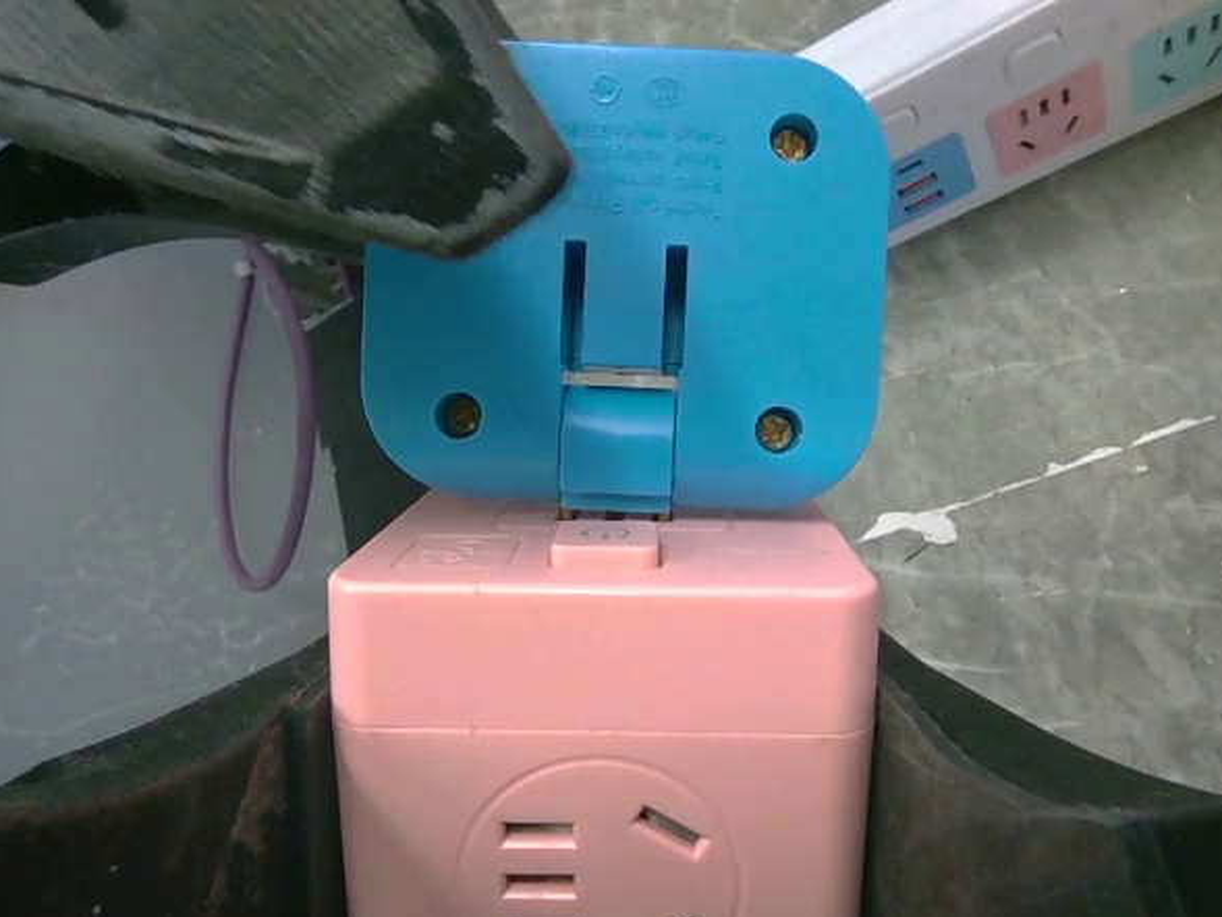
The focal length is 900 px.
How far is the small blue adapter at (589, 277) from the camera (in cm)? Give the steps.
True size ≈ 6.2 cm
Edge pixels: (366, 268), (884, 291)
Apparent size = √((884 - 366)² + (291 - 268)²) = 519 px
Depth = focal length × true size / apparent size = 900 × 6.2 / 519 = 10.8 cm
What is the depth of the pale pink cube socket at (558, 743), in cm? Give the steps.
True size ≈ 5.6 cm
Edge pixels: (337, 743), (870, 743)
Apparent size = 870 - 337 = 533 px
Depth = focal length × true size / apparent size = 900 × 5.6 / 533 = 9.5 cm
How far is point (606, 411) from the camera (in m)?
0.109
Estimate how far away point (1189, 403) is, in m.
0.277
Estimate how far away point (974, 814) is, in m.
0.070
